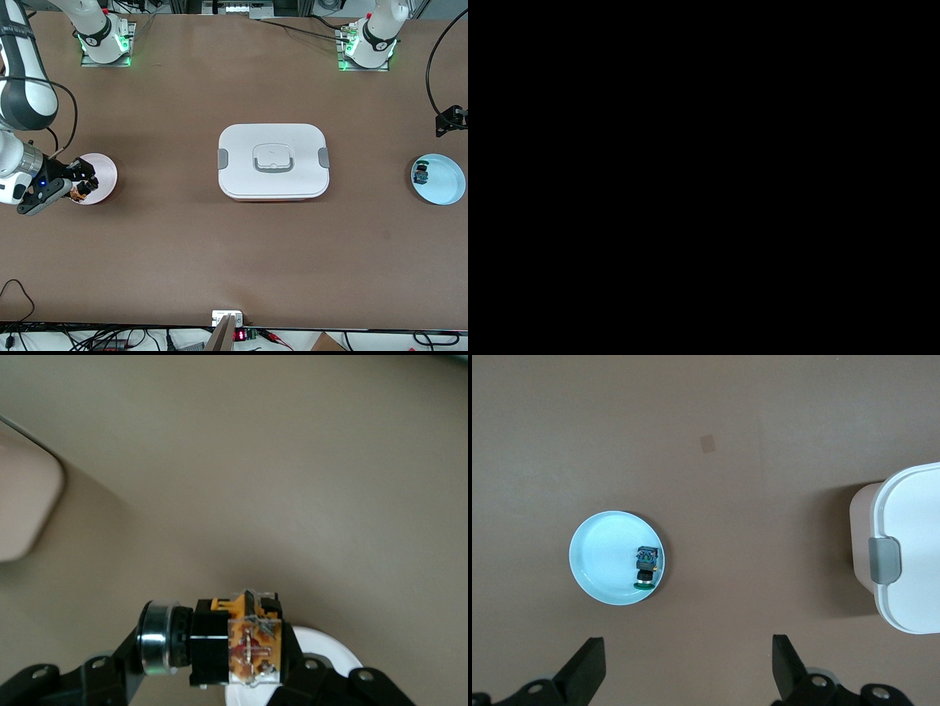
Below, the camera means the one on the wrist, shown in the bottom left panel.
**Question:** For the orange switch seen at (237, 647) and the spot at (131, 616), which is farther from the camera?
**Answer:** The spot at (131, 616).

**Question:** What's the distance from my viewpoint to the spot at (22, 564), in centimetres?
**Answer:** 48.2 cm.

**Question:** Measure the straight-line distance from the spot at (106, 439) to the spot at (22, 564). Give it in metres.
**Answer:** 0.260 m.

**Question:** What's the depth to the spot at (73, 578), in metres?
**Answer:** 0.455 m.

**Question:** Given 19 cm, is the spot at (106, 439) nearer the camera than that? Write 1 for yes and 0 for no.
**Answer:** 0

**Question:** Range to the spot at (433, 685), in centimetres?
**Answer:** 33.3 cm.

